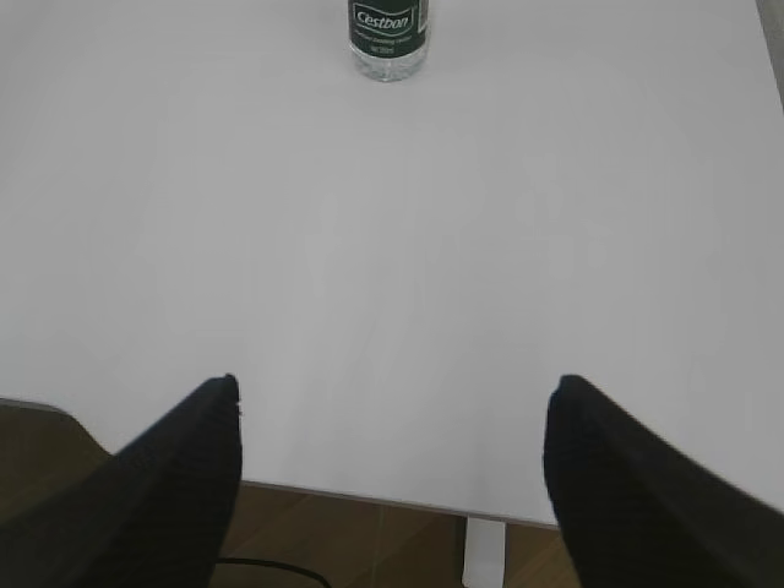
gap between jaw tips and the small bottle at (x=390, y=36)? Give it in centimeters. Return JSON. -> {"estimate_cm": 35.1}
